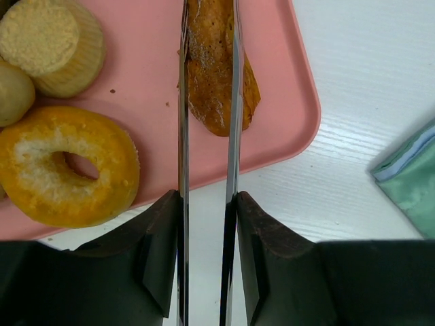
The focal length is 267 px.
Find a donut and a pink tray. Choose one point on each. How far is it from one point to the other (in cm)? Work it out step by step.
Donut: at (41, 184), depth ≈ 17.5 cm
Pink tray: at (286, 89), depth ≈ 20.4 cm
Gap in the image plane ≈ 18.4 cm
Depth gap = 20.4 - 17.5 = 2.9 cm
Distance = √(gap in the image plane² + depth gap²) = √(18.4² + 2.9²) = 18.6 cm
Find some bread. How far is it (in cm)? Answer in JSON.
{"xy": [211, 75], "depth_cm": 17.2}
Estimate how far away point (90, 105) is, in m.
0.204
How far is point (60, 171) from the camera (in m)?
0.186
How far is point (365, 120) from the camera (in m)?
0.210
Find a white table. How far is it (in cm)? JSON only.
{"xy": [367, 81], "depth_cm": 20.6}
